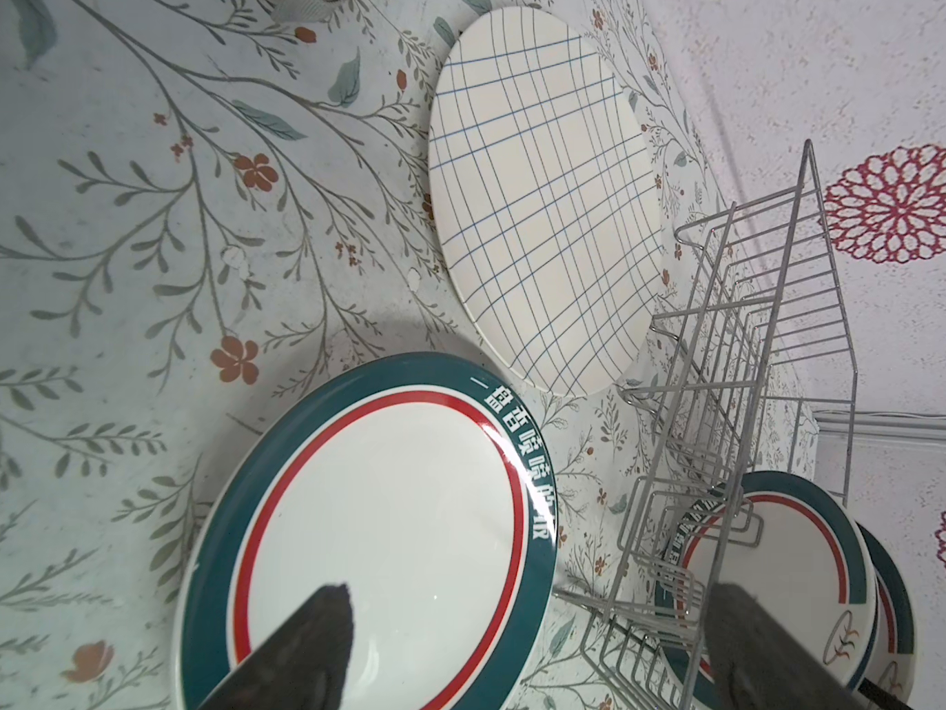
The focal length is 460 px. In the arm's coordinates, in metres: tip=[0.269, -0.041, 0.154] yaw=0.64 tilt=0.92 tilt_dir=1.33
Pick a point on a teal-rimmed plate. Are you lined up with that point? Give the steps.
Teal-rimmed plate: pixel (373, 544)
Where the gripper would land if lowered straight down: (525, 614)
Offset right in the picture ≈ 0.044 m, ignoring height (the point only appears left of the landing spot because of the viewpoint)
Offset up in the picture ≈ -0.030 m, ignoring height (the point only appears above the landing spot because of the viewpoint)
Picture right, in the arm's axes = (cos(yaw), sin(yaw)) = (cos(0.64), sin(0.64)) = (0.802, 0.597)
Picture up, in the arm's axes = (-sin(yaw), cos(yaw)) = (-0.597, 0.802)
Move = offset right * picture right + offset up * picture up = 0.044 * (0.802, 0.597) + (-0.030) * (-0.597, 0.802) = (0.053, 0.002) m
Target = tip + move = (0.269, -0.041) + (0.053, 0.002) = (0.322, -0.039) m
Length of the move = sqrt(0.053^2 + 0.002^2) = 0.053 m
Lined up (within 0.02 m)? 0.053 >= 0.02, so no
